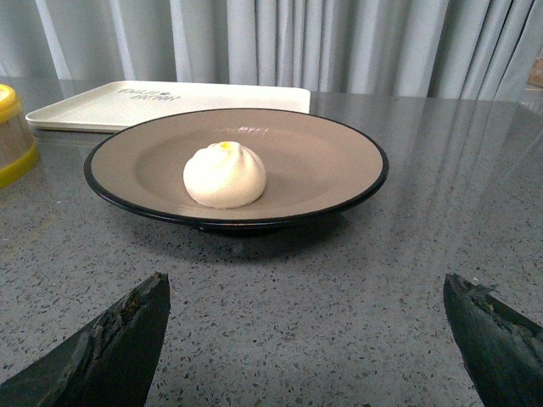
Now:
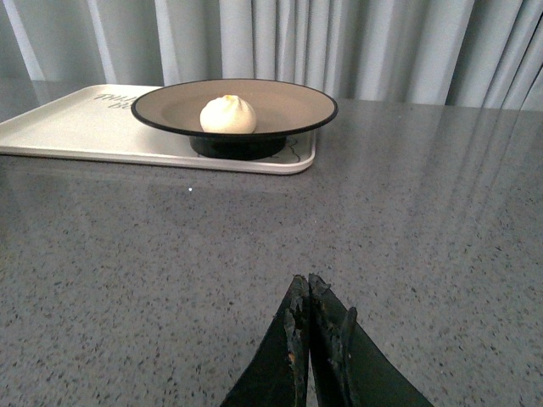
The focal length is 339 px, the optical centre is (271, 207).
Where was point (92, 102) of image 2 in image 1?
[116, 94]
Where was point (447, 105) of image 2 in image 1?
[429, 97]
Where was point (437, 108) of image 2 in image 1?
[420, 100]
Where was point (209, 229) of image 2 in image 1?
hidden
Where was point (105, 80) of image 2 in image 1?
[125, 77]
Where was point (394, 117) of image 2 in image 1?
[381, 105]
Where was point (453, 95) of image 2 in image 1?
[435, 87]
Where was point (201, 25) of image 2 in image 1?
[210, 29]
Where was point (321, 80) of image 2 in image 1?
[317, 75]
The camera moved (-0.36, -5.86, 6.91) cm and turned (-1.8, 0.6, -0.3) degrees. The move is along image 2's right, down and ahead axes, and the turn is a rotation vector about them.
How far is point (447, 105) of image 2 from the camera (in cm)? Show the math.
Same point in image 1: (429, 97)
Lens distortion: small
With the camera's turn undone = (429, 97) rotated by (1.8, -0.6, 0.3) degrees = (427, 86)
Shift in x = 427 - 447 = -20 px
Pixels from centre = 427 - 271 = 156 px
Depth = (focal length · move right - pixels from centre · move ahead) / shift = (339 · (-0.36) - 156 · 6.91) / (-20) = (-122.04 - 1077.96) / (-20) = -1200 / (-20) = 60.0 cm
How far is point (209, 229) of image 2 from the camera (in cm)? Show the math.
Same point in image 1: hidden, so can't triangulate
Depth by eye ≈ 26.3 cm
